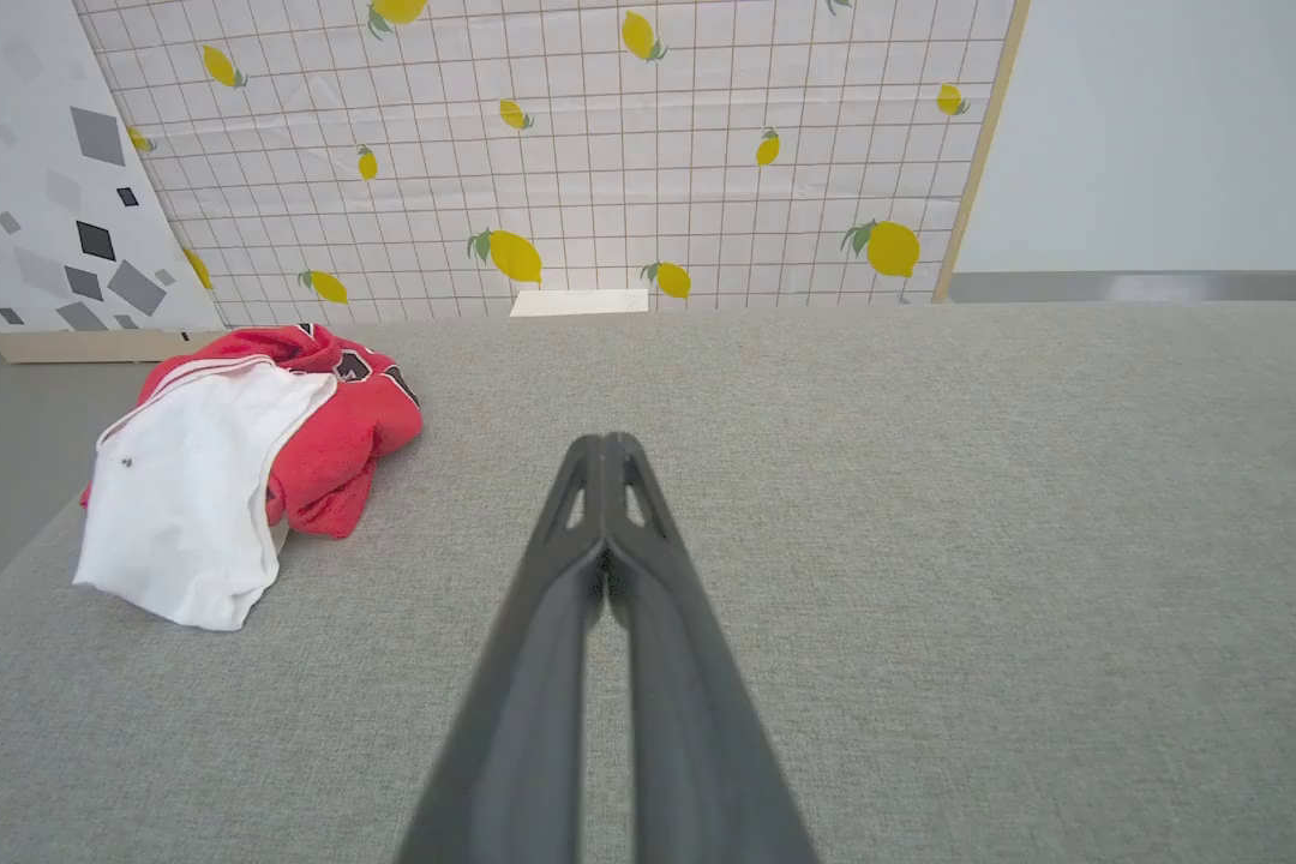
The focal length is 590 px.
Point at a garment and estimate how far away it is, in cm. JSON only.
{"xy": [239, 467], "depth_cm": 25.4}
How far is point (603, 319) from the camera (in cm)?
44.7
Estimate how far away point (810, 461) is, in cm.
29.2
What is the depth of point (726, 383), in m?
0.353
